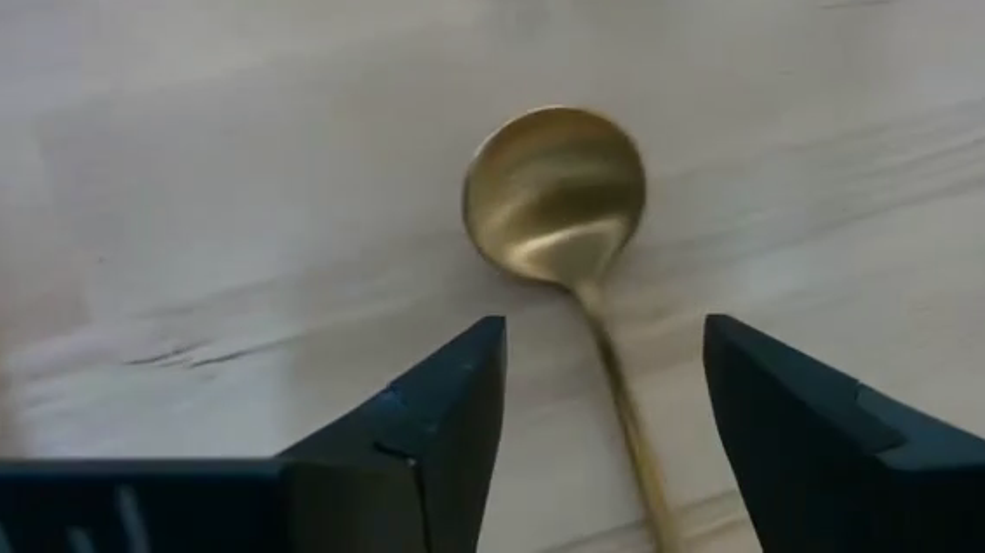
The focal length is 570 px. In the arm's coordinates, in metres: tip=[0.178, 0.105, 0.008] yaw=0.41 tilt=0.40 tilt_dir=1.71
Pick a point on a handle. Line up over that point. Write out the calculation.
Handle: pixel (629, 423)
Spot straight below the gripper: (593, 331)
Offset right in the image ≈ 0.008 m
Offset up in the image ≈ -0.021 m
Image right, in the arm's axes = (cos(yaw), sin(yaw)) = (cos(0.41), sin(0.41)) = (0.917, 0.399)
Image up, in the arm's axes = (-sin(yaw), cos(yaw)) = (-0.399, 0.917)
Move = offset right × image right + offset up × image up = 0.008 × (0.917, 0.399) + (-0.021) × (-0.399, 0.917) = (0.016, -0.016) m
Goal = tip + move = (0.178, 0.105) + (0.016, -0.016) = (0.194, 0.089) m
Length of the move = √(0.016² + (-0.016)²) = 0.023 m
Lined up before moving (within 0.02 m)? 0.023 ≥ 0.02, so no
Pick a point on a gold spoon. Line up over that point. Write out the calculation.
Gold spoon: pixel (559, 204)
Spot straight below the gripper: (593, 331)
Offset right in the image ≈ -0.009 m
Offset up in the image ≈ 0.028 m
Image right, in the arm's axes = (cos(yaw), sin(yaw)) = (cos(0.41), sin(0.41)) = (0.917, 0.399)
Image up, in the arm's axes = (-sin(yaw), cos(yaw)) = (-0.399, 0.917)
Move = offset right × image right + offset up × image up = -0.009 × (0.917, 0.399) + 0.028 × (-0.399, 0.917) = (-0.019, 0.022) m
Goal = tip + move = (0.178, 0.105) + (-0.019, 0.022) = (0.159, 0.127) m
Length of the move = √((-0.019)² + 0.022²) = 0.029 m
Lined up before moving (within 0.02 m)? 0.029 ≥ 0.02, so no
